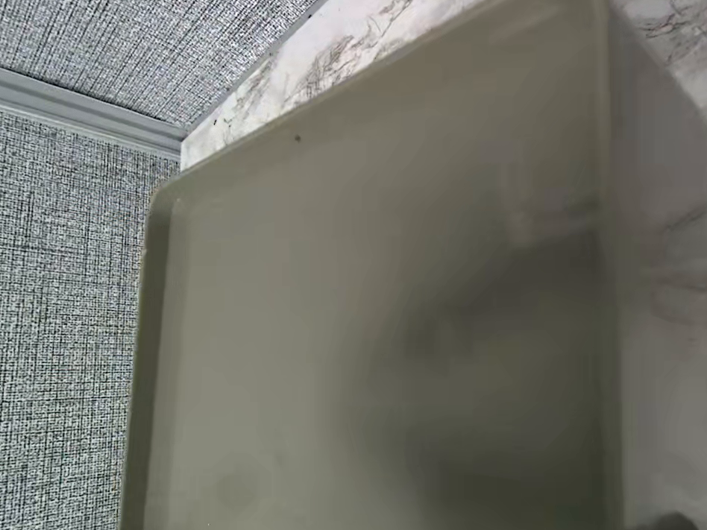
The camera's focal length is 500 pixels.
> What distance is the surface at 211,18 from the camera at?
Roughly 63.1 centimeters
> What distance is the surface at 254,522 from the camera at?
Roughly 15.4 centimeters
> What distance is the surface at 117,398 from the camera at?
Roughly 76.8 centimeters
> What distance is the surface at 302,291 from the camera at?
Roughly 14.8 centimeters
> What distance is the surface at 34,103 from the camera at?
Roughly 76.4 centimeters
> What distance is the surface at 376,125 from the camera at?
Roughly 12.9 centimeters
